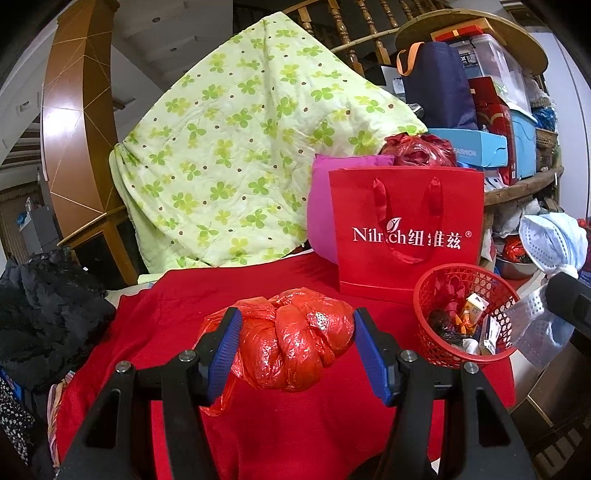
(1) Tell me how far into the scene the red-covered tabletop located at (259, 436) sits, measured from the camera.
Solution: About 29.4 cm.
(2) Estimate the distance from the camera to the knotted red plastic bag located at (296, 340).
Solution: About 10.1 cm.
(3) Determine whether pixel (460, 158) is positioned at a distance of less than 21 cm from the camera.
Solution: No.
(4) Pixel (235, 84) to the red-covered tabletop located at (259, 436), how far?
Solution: About 137.2 cm.
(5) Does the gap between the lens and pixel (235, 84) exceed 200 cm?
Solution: No.
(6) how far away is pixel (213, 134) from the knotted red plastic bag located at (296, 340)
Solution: About 115.8 cm.
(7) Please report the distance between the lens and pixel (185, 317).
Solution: About 67.5 cm.
